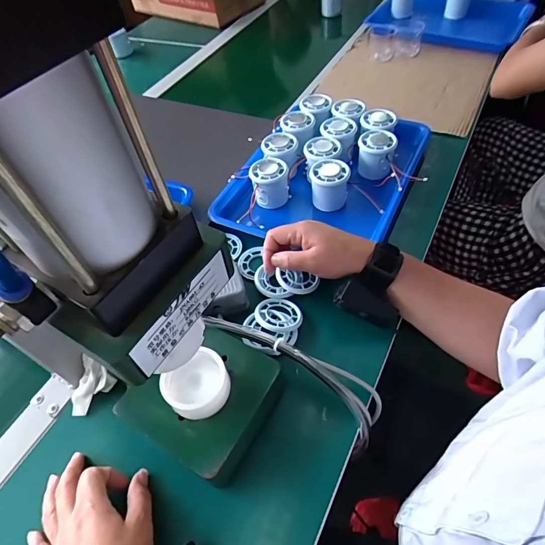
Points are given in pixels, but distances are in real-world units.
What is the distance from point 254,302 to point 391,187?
270 mm

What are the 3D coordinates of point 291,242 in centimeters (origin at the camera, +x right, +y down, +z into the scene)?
(2.2, -3.5, 45.3)

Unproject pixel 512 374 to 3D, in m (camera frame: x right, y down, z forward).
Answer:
(0.238, 0.101, 0.383)

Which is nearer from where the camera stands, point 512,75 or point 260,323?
point 260,323

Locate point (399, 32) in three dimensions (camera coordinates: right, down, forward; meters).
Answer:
(0.311, -0.587, 0.943)

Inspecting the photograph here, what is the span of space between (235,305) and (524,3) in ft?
4.109

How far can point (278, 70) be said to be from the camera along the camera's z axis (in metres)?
2.095

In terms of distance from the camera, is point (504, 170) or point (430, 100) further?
point (504, 170)

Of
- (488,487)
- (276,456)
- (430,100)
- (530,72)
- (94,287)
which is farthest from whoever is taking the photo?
(430,100)

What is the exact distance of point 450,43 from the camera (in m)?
0.954

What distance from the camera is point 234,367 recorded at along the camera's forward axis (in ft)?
1.298

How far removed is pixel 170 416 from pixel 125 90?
0.994 feet

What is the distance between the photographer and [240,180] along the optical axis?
1.991ft

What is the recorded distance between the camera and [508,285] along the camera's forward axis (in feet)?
2.714

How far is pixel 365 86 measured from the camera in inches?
36.55

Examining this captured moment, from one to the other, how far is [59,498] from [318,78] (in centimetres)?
91.8

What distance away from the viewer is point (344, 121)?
0.647m

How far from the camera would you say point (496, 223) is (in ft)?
2.753

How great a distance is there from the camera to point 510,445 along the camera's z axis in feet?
0.924

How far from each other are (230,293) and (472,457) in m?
0.287

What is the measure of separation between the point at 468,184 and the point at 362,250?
92.9cm

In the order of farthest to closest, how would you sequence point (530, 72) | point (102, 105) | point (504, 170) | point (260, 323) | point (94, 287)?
point (504, 170), point (530, 72), point (260, 323), point (94, 287), point (102, 105)
